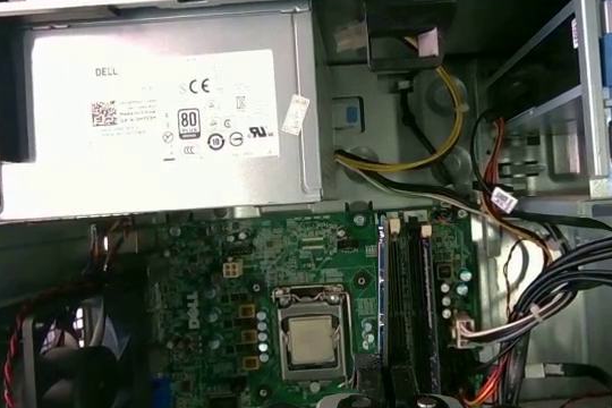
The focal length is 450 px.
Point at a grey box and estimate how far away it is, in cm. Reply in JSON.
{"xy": [156, 108], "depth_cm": 17.9}
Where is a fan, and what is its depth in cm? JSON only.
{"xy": [83, 389], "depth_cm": 21.0}
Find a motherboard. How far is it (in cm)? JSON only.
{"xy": [264, 306], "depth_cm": 31.7}
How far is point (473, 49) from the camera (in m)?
0.295
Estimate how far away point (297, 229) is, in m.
0.320
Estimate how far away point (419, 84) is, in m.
0.329
